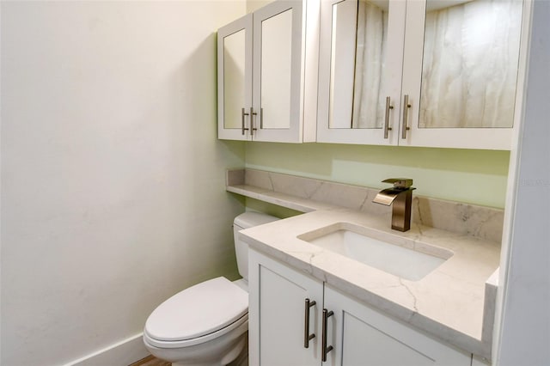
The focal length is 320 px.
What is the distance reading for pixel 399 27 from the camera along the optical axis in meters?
1.06

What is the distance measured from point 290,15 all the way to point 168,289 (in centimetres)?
152

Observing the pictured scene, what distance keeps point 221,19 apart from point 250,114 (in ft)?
2.08

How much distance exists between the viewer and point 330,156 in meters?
1.57

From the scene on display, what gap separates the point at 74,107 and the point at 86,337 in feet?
3.53

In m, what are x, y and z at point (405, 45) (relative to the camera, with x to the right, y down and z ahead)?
(0.43, -0.45, 1.05)

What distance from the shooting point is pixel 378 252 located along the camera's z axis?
1191mm

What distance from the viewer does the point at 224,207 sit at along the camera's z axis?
197cm

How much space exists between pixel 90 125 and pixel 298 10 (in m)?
1.03

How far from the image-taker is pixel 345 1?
1240 millimetres

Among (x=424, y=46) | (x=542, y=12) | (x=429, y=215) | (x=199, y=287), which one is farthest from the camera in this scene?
(x=199, y=287)

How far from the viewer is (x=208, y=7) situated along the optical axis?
173 cm

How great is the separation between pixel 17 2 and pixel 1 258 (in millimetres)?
1002

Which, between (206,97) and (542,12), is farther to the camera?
(206,97)

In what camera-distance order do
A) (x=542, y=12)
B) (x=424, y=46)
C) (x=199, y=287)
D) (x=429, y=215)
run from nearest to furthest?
(x=542, y=12)
(x=424, y=46)
(x=429, y=215)
(x=199, y=287)

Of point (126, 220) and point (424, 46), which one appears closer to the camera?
point (424, 46)

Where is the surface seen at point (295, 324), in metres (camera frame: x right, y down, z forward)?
(0.06, 0.44, 1.00)

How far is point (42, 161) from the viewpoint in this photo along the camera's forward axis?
1339mm

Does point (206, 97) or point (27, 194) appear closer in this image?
point (27, 194)

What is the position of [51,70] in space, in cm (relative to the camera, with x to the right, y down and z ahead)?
(-92, -46, 132)

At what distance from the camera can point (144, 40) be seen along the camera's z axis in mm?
1547

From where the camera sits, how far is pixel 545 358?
0.36m

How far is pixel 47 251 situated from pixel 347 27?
1.57 meters
